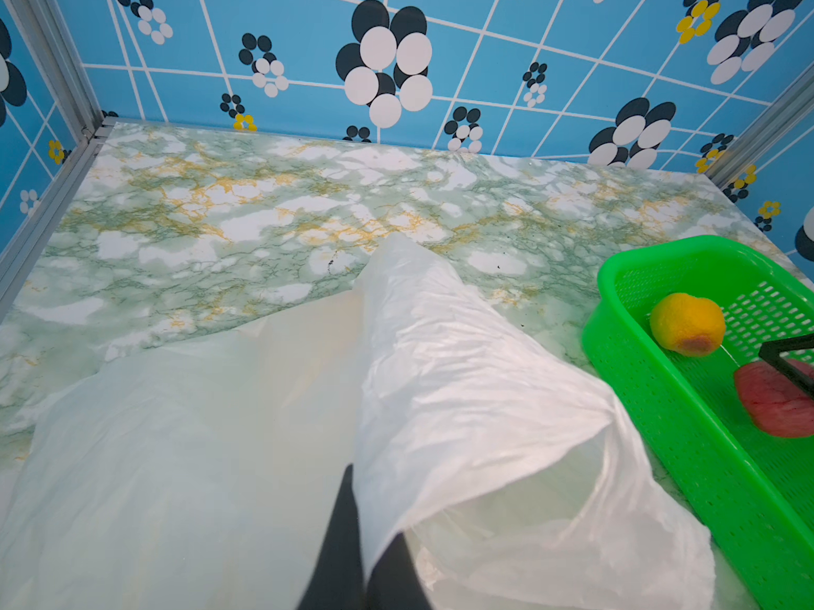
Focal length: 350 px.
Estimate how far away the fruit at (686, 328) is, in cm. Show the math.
Actual size ~ 6.3 cm
Edges: (680, 353), (694, 297)
Size in pixels = sqrt((694 - 680)**2 + (353 - 297)**2) = 58 px
Distance = focal length * actual size / size in pixels = 350 * 6.3 / 58 = 38.0 cm
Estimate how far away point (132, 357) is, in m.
0.330
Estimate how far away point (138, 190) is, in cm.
45.7
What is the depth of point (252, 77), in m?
0.541
